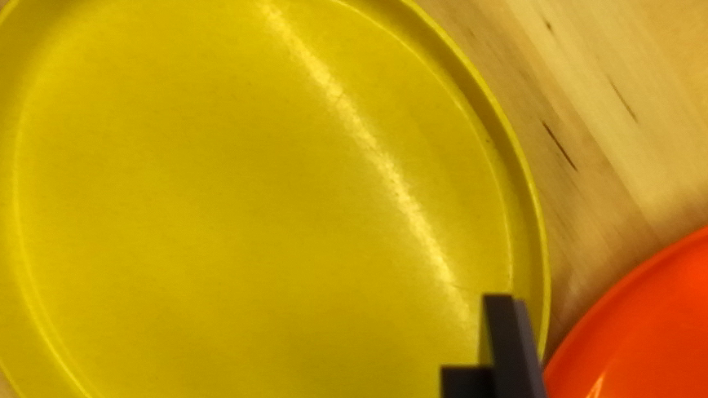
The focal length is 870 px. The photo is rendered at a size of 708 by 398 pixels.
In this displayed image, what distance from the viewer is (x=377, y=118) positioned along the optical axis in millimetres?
325

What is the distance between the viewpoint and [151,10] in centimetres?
34.5

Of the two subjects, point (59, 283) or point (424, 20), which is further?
point (59, 283)

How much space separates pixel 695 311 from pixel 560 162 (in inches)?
2.83

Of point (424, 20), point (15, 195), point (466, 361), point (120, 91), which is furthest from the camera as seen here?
point (15, 195)

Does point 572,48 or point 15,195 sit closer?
point 572,48

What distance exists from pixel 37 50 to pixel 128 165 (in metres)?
0.05

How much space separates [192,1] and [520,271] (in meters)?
0.16

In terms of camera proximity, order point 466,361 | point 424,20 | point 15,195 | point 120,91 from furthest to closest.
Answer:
point 15,195
point 120,91
point 466,361
point 424,20

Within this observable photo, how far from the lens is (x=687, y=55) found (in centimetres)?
28.6

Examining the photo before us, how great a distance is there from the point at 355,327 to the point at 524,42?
0.420ft

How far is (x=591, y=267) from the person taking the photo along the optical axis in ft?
1.03

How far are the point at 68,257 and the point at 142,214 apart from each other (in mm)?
44

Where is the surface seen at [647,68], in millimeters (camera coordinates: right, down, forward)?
(98, -43, 291)

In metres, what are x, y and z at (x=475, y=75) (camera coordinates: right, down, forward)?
(0.041, -0.040, 0.293)

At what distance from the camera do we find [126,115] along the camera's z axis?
0.36 m

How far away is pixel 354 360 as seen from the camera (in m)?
0.35

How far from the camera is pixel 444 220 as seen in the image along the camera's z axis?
1.069 feet

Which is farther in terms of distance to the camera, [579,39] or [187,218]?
[187,218]

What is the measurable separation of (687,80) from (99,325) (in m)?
0.26

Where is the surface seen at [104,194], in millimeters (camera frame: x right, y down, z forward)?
(-103, -1, 374)

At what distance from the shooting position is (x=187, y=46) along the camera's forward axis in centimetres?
34.4

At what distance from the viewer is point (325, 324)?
353mm
